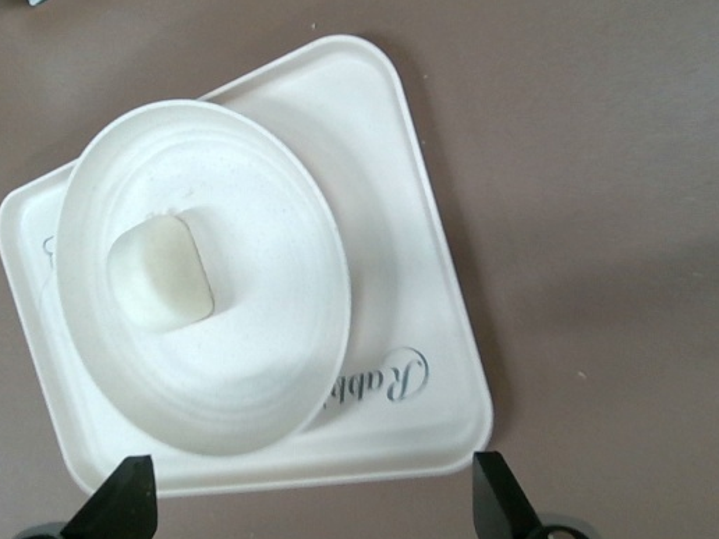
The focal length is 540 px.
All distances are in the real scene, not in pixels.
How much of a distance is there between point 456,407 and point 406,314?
53 mm

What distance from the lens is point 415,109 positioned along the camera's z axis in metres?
0.258

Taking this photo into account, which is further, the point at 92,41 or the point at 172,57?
the point at 92,41

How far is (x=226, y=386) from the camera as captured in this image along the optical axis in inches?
12.70

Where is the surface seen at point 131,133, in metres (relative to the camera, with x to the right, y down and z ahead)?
(-0.125, -0.075, 0.293)

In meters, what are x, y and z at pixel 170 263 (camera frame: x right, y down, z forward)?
(-0.100, -0.003, 0.283)

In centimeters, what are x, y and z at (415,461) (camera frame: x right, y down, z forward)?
(2.9, 10.1, 28.3)

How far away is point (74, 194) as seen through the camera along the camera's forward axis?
312mm

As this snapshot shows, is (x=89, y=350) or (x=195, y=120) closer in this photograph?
(x=195, y=120)

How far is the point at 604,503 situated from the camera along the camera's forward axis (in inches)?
9.96

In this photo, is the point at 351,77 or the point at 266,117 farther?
the point at 266,117

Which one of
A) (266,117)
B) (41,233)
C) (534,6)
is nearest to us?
(534,6)

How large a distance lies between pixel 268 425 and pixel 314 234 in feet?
0.375

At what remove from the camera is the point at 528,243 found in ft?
0.815

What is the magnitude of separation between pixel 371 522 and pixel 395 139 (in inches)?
8.25

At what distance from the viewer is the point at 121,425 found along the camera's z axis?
0.362 meters

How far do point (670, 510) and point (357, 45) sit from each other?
256mm

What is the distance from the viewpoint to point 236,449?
31.3cm

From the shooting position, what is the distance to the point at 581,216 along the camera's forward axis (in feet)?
0.782

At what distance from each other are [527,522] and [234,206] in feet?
0.744

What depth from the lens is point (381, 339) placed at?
0.920ft

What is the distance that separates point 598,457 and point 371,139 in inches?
7.26

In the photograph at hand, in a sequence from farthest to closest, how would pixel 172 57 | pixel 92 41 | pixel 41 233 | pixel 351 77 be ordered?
pixel 41 233 > pixel 92 41 > pixel 172 57 > pixel 351 77
